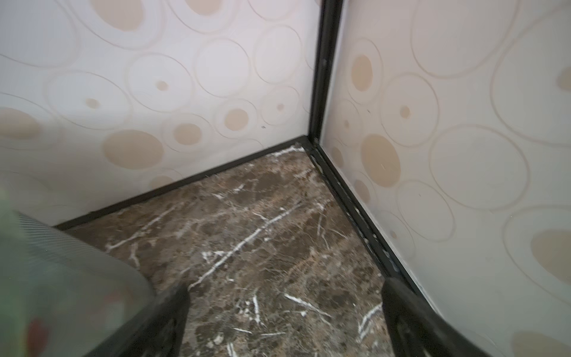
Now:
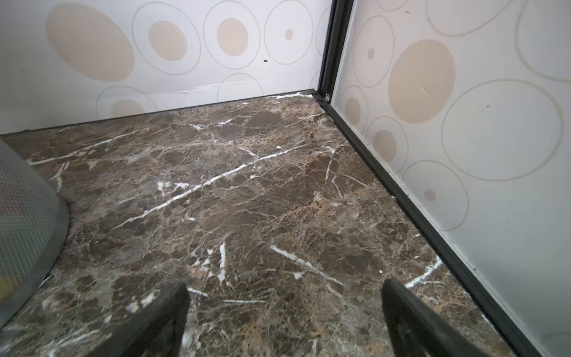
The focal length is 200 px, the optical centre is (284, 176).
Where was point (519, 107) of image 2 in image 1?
[434, 203]
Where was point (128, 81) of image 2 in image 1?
[160, 164]
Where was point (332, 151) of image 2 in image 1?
[321, 207]
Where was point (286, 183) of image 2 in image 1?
[290, 242]
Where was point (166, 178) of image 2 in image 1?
[207, 248]
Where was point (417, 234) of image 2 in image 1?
[379, 273]
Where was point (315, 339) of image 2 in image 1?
[316, 352]
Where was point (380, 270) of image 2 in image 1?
[354, 304]
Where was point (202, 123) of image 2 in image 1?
[222, 192]
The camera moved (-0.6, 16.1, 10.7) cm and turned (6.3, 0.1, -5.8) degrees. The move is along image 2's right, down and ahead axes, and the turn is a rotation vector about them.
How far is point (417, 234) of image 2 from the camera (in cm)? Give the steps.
Same point in image 1: (379, 273)
Lens distortion: small, but non-square pixels can throw off triangulation
Depth by eye ≈ 24.3 cm
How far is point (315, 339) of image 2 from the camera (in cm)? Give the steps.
Same point in image 1: (316, 352)
Lens distortion: small, but non-square pixels can throw off triangulation
Depth by eye ≈ 17.7 cm
